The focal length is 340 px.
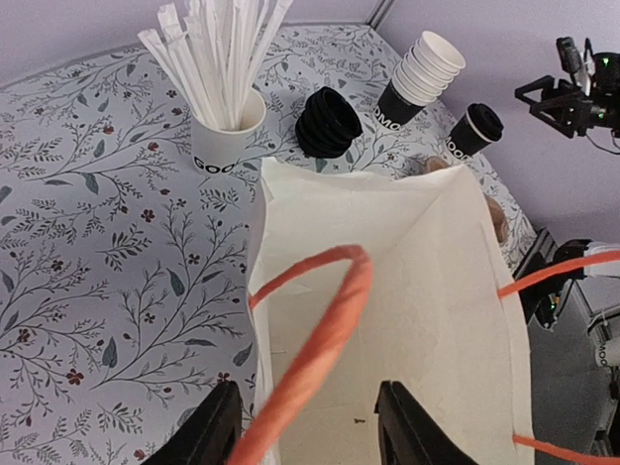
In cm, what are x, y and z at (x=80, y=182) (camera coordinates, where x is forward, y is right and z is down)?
(35.6, -28.9, -6.1)

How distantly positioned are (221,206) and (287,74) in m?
0.308

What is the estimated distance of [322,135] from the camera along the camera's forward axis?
0.461m

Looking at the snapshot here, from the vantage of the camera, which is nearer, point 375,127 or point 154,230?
point 154,230

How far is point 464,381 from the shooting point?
0.516ft

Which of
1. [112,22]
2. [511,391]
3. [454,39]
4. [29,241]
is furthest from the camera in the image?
[454,39]

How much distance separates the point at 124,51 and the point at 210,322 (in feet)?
1.554

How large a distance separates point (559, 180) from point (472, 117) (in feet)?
1.014

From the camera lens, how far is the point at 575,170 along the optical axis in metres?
0.603

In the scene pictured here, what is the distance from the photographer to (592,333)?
637 mm

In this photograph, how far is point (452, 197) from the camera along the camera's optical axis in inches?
7.69

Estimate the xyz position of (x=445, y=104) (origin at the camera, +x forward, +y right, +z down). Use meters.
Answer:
(0.792, 0.354, -0.333)

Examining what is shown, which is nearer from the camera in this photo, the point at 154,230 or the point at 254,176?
the point at 154,230

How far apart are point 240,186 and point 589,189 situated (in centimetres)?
75.9

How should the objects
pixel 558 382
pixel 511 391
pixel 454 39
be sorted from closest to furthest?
1. pixel 511 391
2. pixel 558 382
3. pixel 454 39

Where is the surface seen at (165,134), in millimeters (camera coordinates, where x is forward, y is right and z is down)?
(430, -202, -137)

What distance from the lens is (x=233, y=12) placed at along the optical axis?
0.268m

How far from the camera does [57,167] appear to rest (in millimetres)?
350

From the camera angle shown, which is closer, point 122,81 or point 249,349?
point 249,349

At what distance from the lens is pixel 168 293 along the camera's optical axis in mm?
351

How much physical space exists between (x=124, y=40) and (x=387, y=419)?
0.655 meters

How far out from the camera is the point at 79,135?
37.8cm
